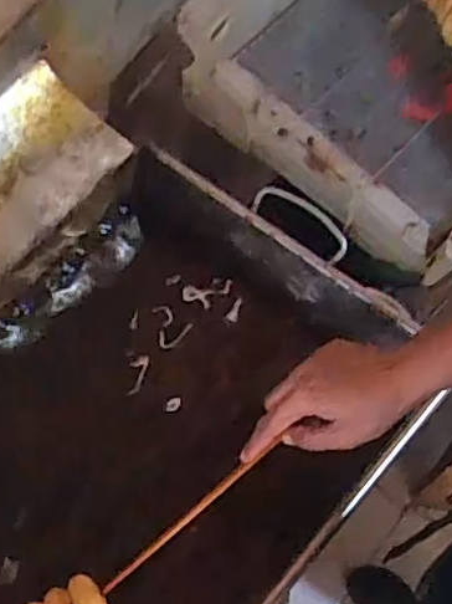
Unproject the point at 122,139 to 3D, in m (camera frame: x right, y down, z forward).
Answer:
(-0.132, -0.189, 0.962)

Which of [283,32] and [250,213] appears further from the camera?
[283,32]

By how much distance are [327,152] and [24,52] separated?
37.9 centimetres

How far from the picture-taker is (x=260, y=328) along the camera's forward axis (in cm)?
108.7

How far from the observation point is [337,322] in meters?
1.096

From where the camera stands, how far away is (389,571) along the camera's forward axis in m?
1.534

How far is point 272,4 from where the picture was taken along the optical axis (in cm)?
114.6

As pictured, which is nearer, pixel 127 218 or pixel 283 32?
pixel 127 218

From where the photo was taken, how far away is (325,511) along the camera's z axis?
902 millimetres

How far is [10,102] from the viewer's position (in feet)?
3.003

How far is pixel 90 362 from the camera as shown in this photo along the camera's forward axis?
3.203 ft

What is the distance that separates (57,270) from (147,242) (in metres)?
0.157

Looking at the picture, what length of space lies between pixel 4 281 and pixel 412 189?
23.15 inches

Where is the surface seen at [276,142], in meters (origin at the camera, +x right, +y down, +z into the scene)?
(0.059, -0.187, 0.991)

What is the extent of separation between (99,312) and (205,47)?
0.384 m

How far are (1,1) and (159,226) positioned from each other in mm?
319

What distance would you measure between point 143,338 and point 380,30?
590 mm

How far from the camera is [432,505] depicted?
1.547m

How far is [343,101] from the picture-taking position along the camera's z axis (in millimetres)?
1152

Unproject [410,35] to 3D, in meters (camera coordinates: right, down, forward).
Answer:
(0.266, -0.373, 1.221)
